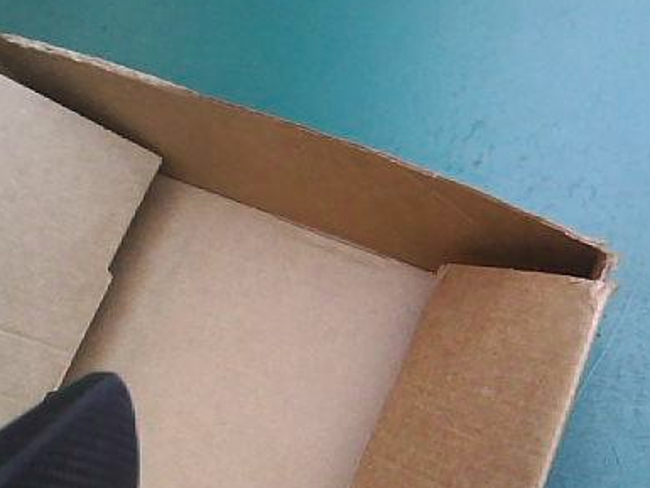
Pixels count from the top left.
teleop check: sideways distance from claw to the box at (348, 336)? Answer in a sentence.
I'd say 4.0 centimetres to the left.

How far must I push the gripper forward so the fingertips line up with the box? Tell me briefly.
Something like 25.2 centimetres.

